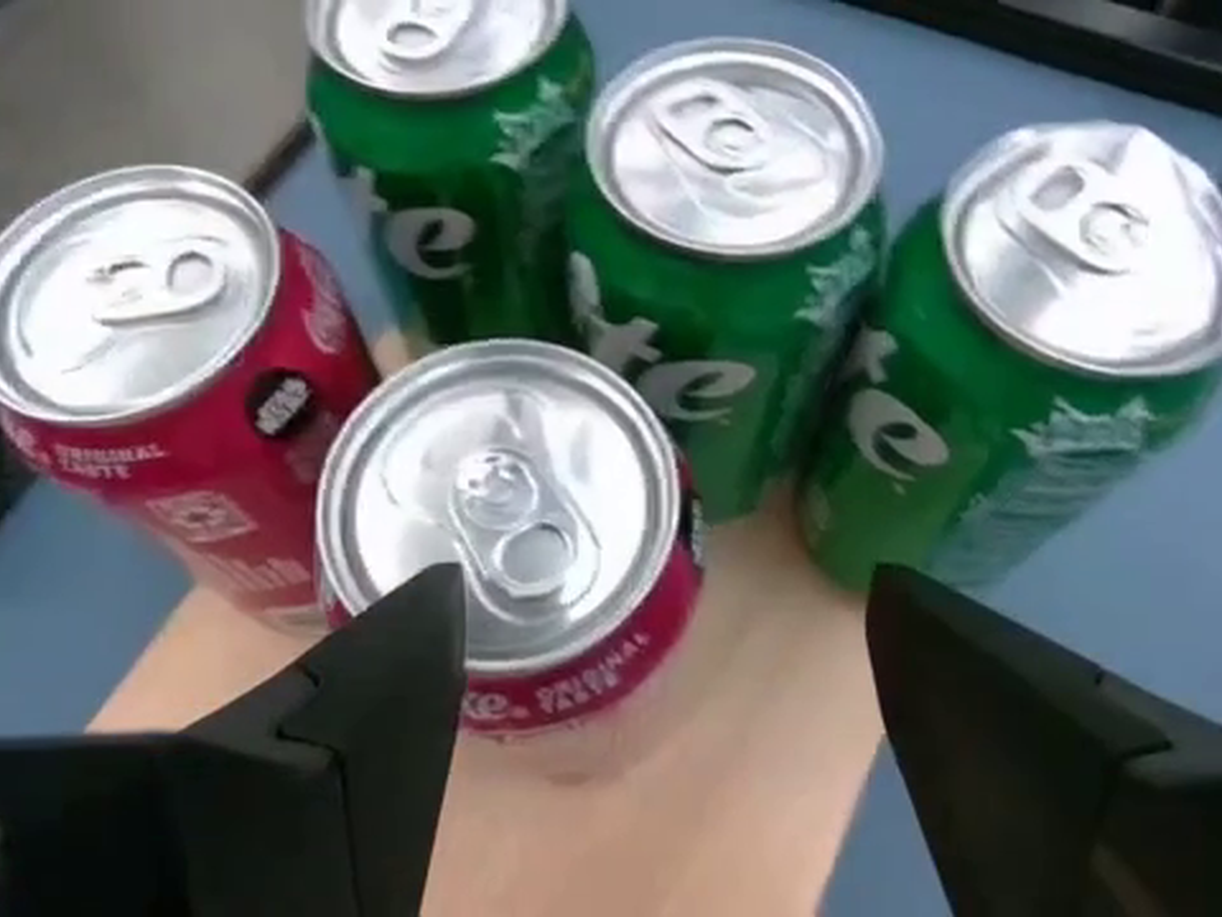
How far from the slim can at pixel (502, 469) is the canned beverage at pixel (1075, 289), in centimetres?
roughly 9.9 cm
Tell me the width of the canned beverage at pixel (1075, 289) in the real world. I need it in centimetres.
roughly 5.6 cm
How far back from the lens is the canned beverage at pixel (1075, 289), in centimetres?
roughly 13.5 cm
